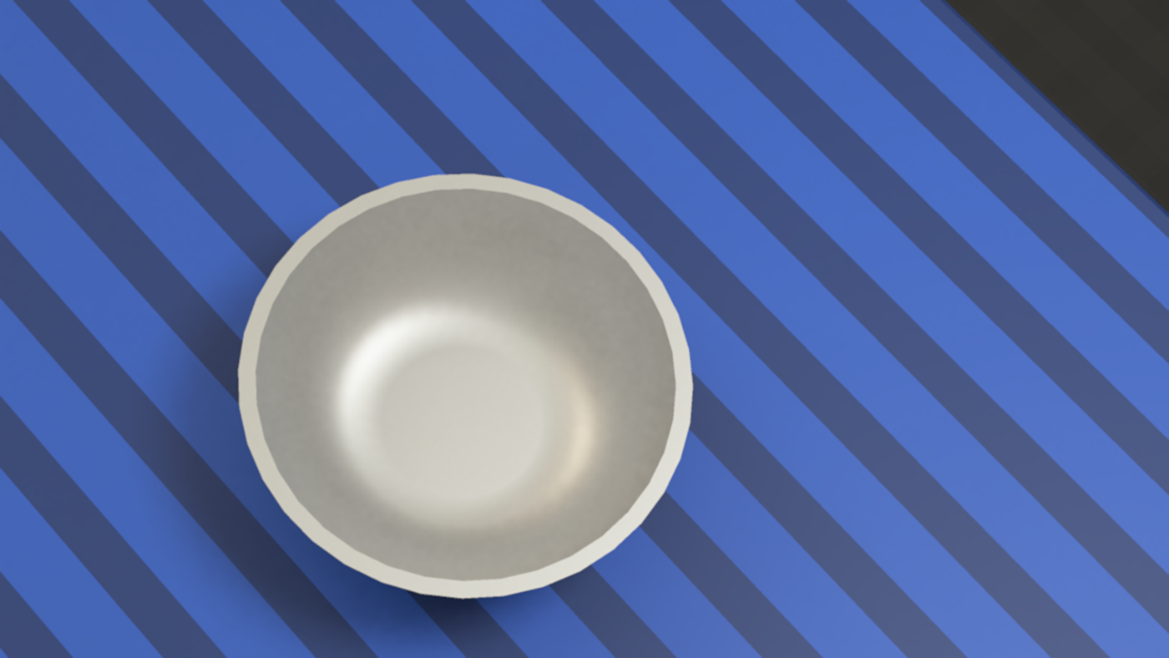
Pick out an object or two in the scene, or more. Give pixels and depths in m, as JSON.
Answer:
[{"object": "bowl", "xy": [465, 386], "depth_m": 0.430}]

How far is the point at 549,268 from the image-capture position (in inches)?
16.94

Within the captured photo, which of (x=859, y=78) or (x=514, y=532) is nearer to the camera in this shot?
(x=514, y=532)

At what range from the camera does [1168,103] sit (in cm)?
152.9

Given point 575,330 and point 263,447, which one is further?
point 575,330

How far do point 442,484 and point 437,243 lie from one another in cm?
4.5

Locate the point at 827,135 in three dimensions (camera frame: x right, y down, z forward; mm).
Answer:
(49, -39, 462)

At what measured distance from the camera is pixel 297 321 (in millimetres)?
418

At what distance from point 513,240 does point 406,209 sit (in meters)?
0.022

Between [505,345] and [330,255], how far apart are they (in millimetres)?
39

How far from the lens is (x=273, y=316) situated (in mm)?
410

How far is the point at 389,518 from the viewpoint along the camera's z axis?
0.417 meters

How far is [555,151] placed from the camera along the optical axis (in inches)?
17.91

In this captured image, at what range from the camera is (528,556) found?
1.343ft

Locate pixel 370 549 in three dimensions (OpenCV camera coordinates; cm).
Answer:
(-3.8, 3.9, 40.4)

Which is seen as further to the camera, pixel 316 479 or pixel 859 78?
pixel 859 78

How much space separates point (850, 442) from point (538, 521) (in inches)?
2.49

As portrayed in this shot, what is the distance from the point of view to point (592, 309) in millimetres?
429
